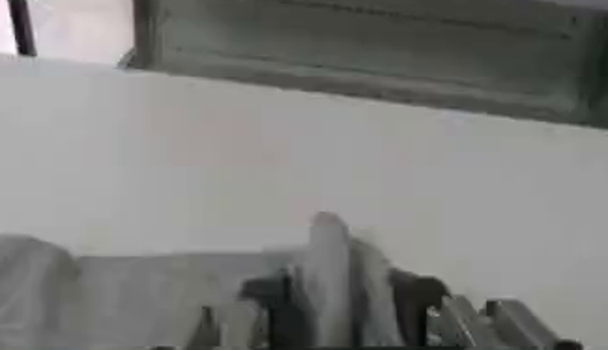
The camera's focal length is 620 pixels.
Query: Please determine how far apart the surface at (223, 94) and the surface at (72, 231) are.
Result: About 11.2 cm
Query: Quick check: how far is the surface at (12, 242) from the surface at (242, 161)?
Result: About 9.4 cm
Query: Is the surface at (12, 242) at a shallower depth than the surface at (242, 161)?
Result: Yes
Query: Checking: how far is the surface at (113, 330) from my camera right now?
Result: About 19.7 cm
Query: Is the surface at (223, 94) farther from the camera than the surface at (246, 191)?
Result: Yes
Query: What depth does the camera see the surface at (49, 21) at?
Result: About 98.4 cm
